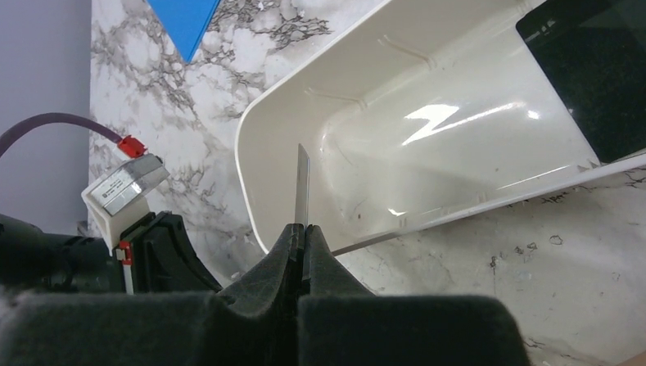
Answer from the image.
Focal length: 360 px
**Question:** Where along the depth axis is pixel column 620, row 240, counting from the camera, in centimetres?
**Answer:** ~17.0 cm

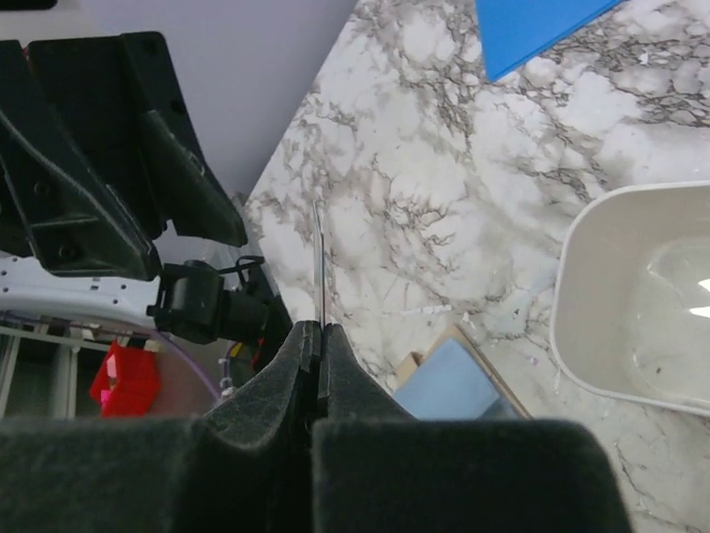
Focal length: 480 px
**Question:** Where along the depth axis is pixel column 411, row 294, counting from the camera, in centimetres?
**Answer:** ~44.9 cm

